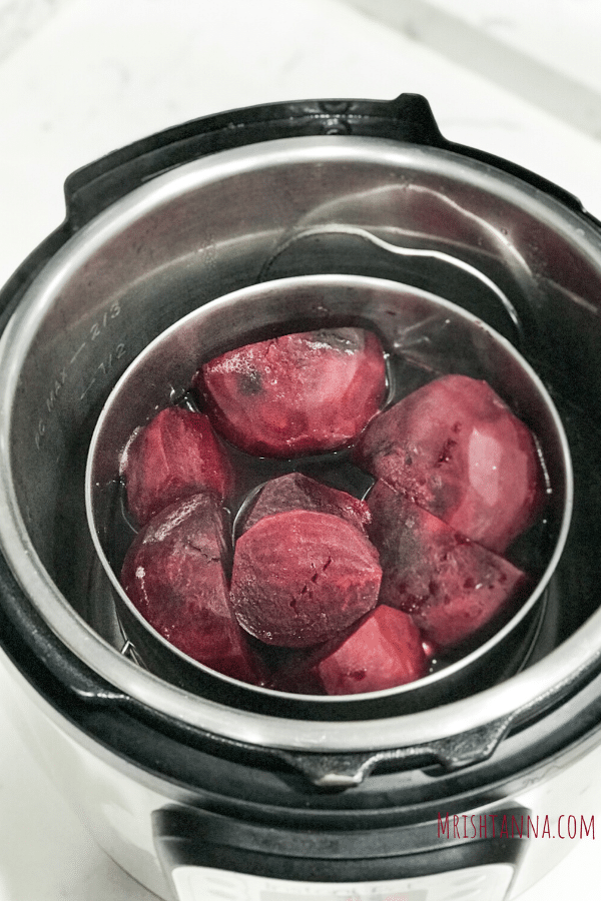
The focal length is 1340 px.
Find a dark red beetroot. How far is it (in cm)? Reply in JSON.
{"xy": [189, 586], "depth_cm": 48.9}
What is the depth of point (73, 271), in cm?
52.1
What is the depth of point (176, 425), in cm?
54.2
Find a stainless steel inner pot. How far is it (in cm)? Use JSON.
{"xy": [411, 363], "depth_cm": 58.6}
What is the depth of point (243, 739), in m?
0.425
